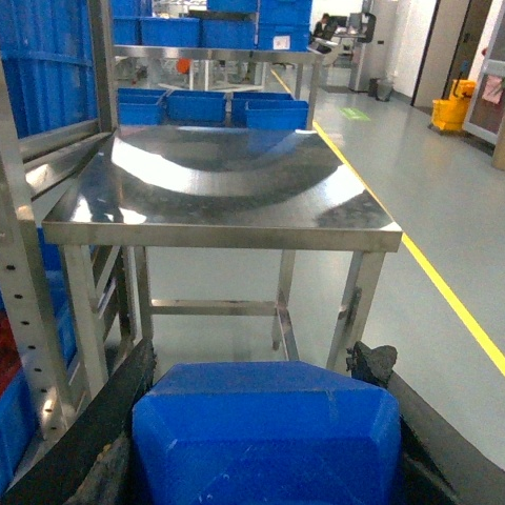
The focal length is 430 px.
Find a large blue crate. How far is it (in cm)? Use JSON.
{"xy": [291, 431], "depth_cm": 6.3}
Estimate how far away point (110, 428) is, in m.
0.070
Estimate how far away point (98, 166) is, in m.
0.875
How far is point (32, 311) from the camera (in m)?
0.648
